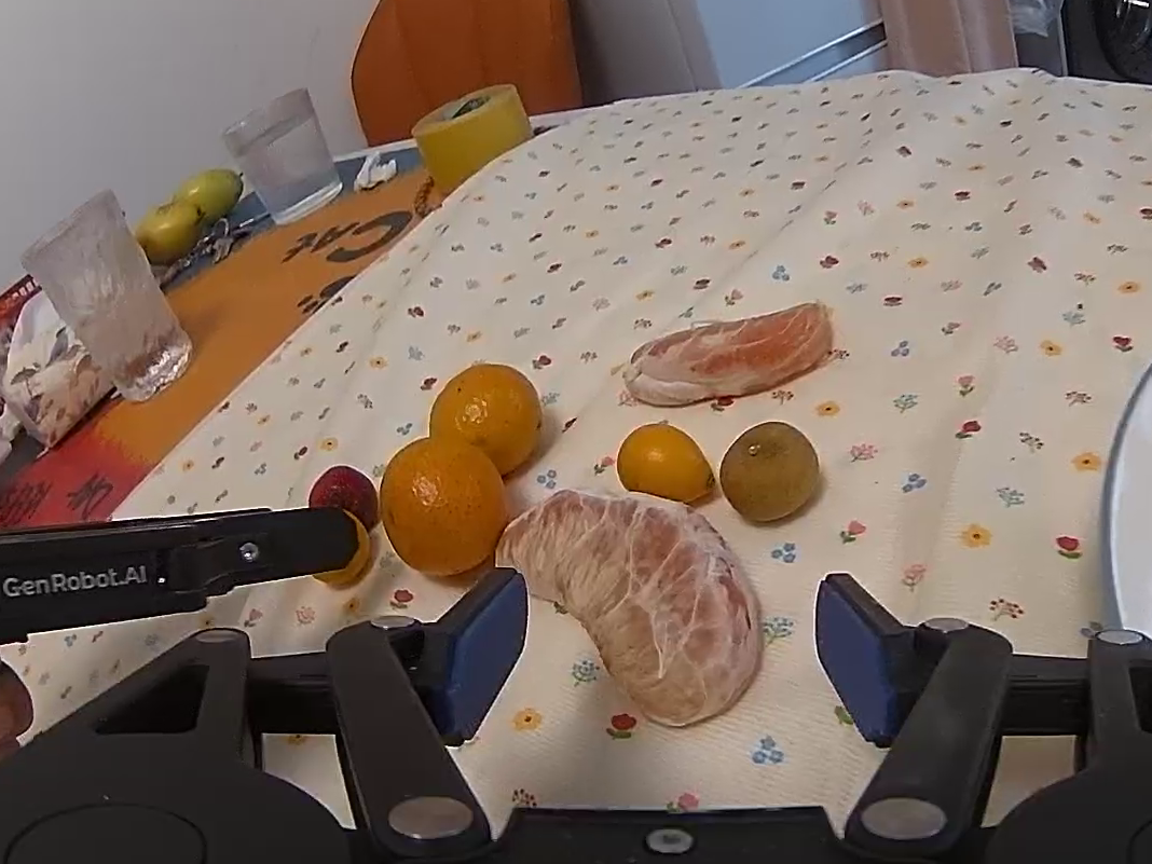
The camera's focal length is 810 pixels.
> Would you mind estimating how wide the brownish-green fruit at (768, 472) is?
Just about 27 mm.
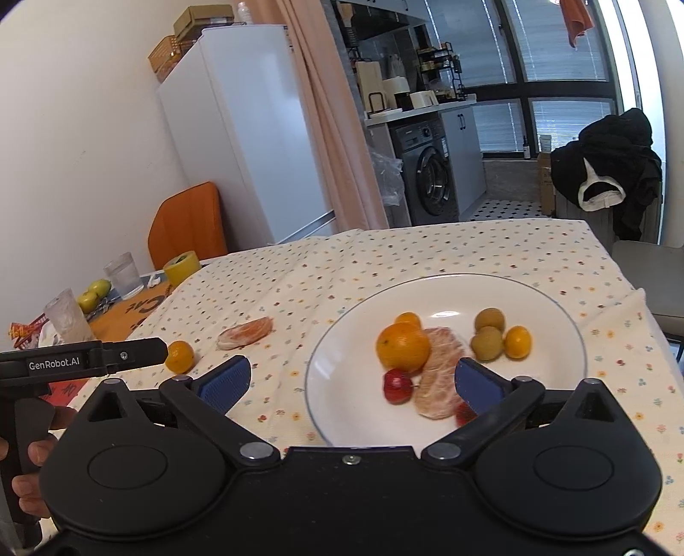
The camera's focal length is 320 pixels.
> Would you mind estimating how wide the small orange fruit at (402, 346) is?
Just about 42 mm.
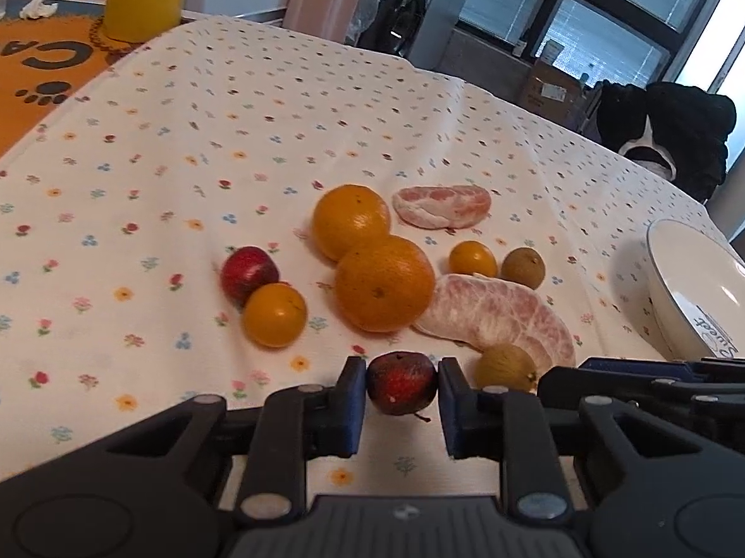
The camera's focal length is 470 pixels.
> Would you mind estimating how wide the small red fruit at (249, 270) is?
Just about 24 mm.
